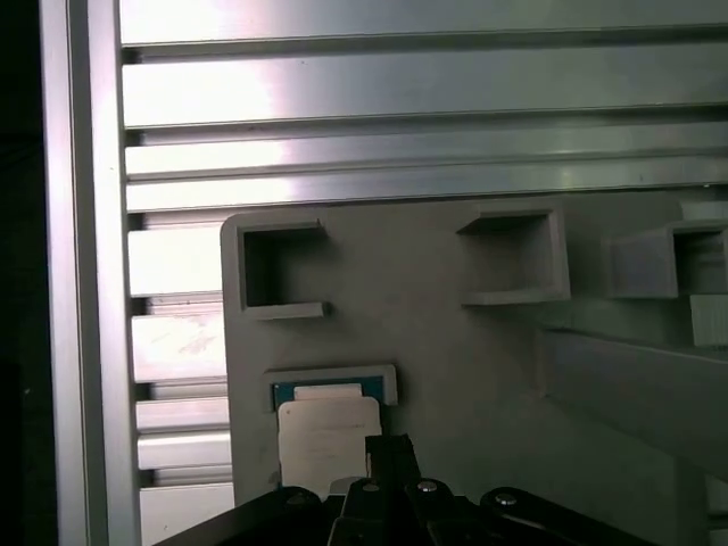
Input: What is the distance between the camera and the surface at 245,358 in millimeters? No need to be exact. Reply in plain English.
Output: From the viewpoint of this photo, the surface at 245,358 is 204mm away.
Input: Quick one: depth of the cpu at 324,437 in millimeters? No need to be exact. Reply in plain English.
Output: The cpu at 324,437 sits 189mm from the camera.
Input: Can you tell how far the surface at 160,422 is from the camera in millimeters? No need to be exact. Reply in plain English.
Output: The range from the camera to the surface at 160,422 is 209mm.
